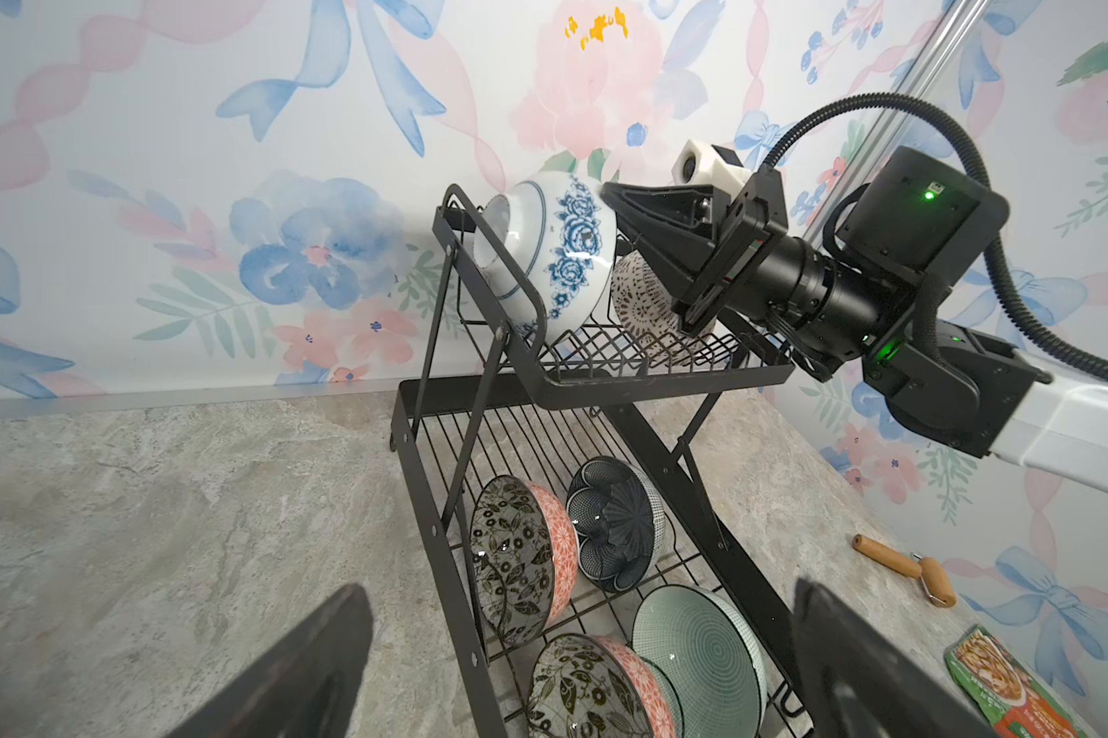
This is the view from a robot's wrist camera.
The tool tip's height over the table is 0.300 metres.
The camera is 0.388 metres above the table.
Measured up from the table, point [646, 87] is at 0.372 metres.
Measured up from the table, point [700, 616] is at 0.089 metres.
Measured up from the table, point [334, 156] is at 0.228 metres.
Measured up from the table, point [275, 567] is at 0.000 metres.
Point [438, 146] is 0.256 metres above the table.
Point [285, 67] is 0.285 metres above the table.
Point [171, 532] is 0.000 metres above the table.
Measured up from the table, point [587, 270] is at 0.284 metres.
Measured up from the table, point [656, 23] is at 0.427 metres.
